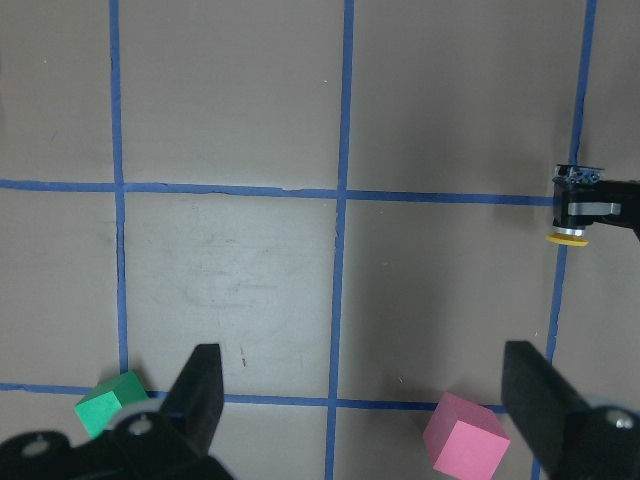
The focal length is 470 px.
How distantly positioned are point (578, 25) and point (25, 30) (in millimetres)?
557

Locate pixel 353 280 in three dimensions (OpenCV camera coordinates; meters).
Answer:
(0.027, 0.046, 0.508)

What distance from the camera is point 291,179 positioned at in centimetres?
49.2

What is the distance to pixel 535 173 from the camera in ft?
1.596

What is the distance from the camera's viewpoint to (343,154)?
486mm

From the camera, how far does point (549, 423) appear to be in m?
0.113

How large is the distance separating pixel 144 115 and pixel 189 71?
0.215ft

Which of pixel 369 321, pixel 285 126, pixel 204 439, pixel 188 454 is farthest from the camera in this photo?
pixel 369 321

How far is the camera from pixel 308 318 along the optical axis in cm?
51.6

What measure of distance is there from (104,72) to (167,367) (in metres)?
0.324

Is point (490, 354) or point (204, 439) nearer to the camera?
point (204, 439)

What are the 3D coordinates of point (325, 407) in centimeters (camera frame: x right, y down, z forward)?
(-0.3, 19.2, 53.2)

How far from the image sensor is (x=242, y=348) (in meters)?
0.523

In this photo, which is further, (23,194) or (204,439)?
(23,194)

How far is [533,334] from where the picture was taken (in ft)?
1.686

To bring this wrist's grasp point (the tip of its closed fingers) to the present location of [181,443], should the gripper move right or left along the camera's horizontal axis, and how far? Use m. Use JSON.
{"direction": "left", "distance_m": 0.041}

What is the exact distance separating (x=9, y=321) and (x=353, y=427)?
1.334 ft

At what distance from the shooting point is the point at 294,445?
21.29 inches

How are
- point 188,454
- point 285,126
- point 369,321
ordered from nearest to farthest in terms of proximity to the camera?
point 188,454 < point 285,126 < point 369,321

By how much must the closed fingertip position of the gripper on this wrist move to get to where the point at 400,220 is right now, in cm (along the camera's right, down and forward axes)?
(6.5, -5.8, 33.7)

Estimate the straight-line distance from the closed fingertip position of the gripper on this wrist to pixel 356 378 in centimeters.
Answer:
38.6

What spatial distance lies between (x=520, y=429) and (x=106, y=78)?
498 mm

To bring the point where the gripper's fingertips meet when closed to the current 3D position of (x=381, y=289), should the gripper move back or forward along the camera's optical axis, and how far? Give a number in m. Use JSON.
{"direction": "forward", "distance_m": 0.350}

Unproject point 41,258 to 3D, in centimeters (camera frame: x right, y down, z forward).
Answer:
(-31.4, 2.2, 51.2)

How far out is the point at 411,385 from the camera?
1.726 feet

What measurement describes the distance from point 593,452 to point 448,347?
446mm

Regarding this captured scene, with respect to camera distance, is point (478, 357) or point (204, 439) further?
point (478, 357)
